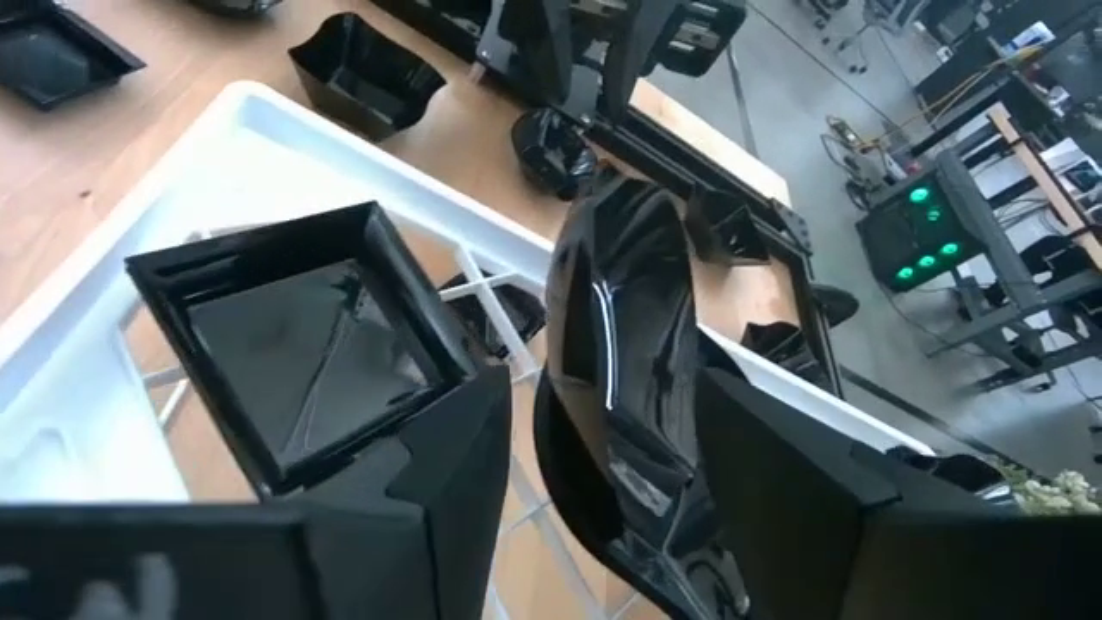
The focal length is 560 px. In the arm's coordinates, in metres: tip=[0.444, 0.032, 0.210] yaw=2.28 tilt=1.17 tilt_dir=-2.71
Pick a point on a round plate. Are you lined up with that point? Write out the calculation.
Round plate: at (624, 372)
Spot straight below the gripper: (586, 421)
Error right in the picture ≈ 0.005 m
Error up in the picture ≈ 0.010 m
Picture right, in the arm's axes = (cos(yaw), sin(yaw)) = (cos(2.28), sin(2.28)) = (-0.651, 0.759)
Picture up, in the arm's axes = (-sin(yaw), cos(yaw)) = (-0.759, -0.651)
Move = error right × picture right + error up × picture up = 0.005 × (-0.651, 0.759) + 0.010 × (-0.759, -0.651) = (-0.011, -0.003) m
Goal = tip + move = (0.444, 0.032) + (-0.011, -0.003) = (0.433, 0.029) m
Length of the move = √((-0.011)² + (-0.003)²) = 0.011 m
Lined up (within 0.02 m)? 0.011 < 0.02, so yes
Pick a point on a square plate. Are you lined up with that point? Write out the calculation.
Square plate: at (295, 352)
Spot straight below the gripper: (586, 421)
Error right in the picture ≈ -0.054 m
Error up in the picture ≈ 0.023 m
Picture right, in the arm's axes = (cos(yaw), sin(yaw)) = (cos(2.28), sin(2.28)) = (-0.651, 0.759)
Picture up, in the arm's axes = (-sin(yaw), cos(yaw)) = (-0.759, -0.651)
Move = error right × picture right + error up × picture up = -0.054 × (-0.651, 0.759) + 0.023 × (-0.759, -0.651) = (0.018, -0.056) m
Goal = tip + move = (0.444, 0.032) + (0.018, -0.056) = (0.462, -0.024) m
Length of the move = √(0.018² + (-0.056)²) = 0.059 m
Lined up (within 0.02 m)? 0.059 ≥ 0.02, so no
